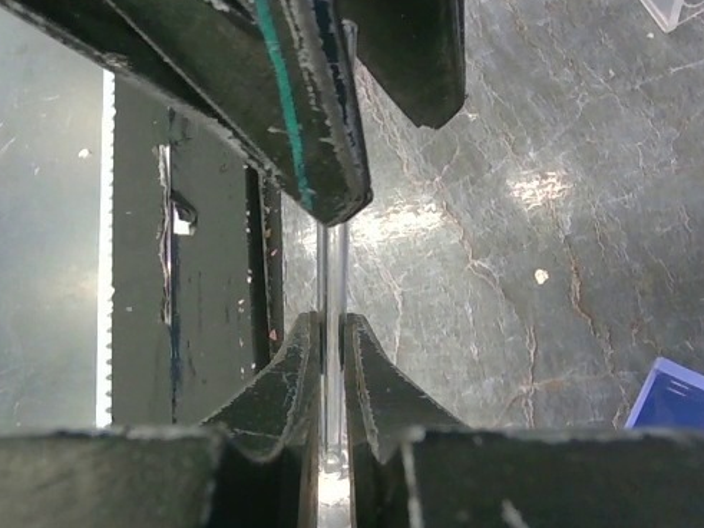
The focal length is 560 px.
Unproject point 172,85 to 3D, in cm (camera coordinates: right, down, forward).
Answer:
(-3.2, -3.2, 9.9)

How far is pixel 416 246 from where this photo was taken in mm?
316

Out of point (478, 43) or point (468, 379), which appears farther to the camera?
point (478, 43)

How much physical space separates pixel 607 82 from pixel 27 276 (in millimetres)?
424

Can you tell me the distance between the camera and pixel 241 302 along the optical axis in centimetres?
35.2

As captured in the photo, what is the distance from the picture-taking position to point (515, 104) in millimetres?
308

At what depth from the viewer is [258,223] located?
14.25 inches

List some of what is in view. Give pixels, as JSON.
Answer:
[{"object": "clear test tube", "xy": [331, 270]}]

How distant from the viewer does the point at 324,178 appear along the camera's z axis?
0.10 meters

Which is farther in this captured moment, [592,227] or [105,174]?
[105,174]

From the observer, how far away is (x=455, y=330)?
299 mm

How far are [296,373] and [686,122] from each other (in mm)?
257

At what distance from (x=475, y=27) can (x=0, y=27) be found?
1.448 feet

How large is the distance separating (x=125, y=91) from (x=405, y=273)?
0.27m

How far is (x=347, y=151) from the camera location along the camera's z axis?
0.09 m

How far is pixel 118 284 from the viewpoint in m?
0.39

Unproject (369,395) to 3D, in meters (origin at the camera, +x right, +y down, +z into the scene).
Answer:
(0.003, 0.022, 0.093)
